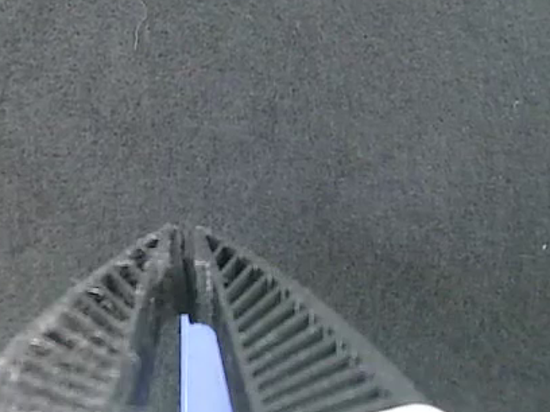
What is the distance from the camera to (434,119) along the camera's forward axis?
0.656ft

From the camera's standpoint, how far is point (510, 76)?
20.8 centimetres

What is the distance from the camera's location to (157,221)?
0.177m

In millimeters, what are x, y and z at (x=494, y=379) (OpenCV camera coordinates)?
(61, 48, 181)

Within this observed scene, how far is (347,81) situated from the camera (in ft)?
0.652

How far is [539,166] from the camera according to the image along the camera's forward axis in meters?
0.201

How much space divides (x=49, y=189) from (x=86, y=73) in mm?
39

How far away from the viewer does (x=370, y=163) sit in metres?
0.192

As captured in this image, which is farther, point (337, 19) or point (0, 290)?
point (337, 19)

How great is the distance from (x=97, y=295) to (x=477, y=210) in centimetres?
12.8

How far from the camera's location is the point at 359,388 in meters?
0.092

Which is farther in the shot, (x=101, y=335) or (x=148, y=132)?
(x=148, y=132)

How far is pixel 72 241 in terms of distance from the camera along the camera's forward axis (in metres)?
0.172

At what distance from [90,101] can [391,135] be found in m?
0.095

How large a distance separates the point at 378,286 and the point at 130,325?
0.097 metres

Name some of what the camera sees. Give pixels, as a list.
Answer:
- blue strip (200, 403)

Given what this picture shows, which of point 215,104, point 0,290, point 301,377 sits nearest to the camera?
point 301,377

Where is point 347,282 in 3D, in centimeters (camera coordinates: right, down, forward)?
(2.1, 2.2, 18.2)
